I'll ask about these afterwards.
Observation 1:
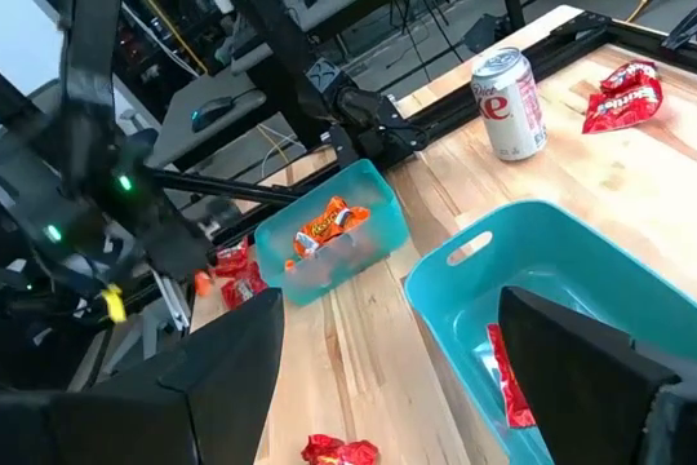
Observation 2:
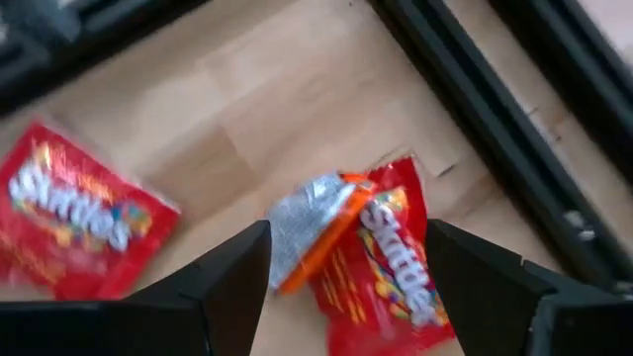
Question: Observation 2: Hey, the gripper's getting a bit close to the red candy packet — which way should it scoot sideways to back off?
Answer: right

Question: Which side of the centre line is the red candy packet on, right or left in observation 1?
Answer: right

